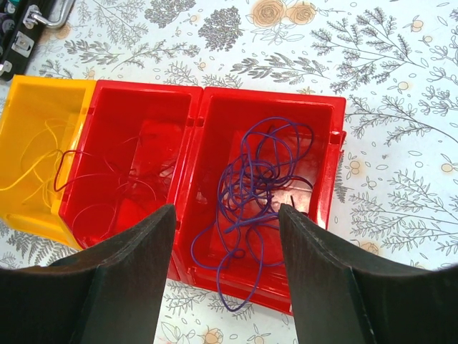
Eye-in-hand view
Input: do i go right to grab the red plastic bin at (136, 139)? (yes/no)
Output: no
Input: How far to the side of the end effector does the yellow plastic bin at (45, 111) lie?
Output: left 23.2 cm
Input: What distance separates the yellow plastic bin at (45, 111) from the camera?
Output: ~35.2 cm
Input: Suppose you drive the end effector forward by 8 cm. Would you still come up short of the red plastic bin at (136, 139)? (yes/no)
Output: yes
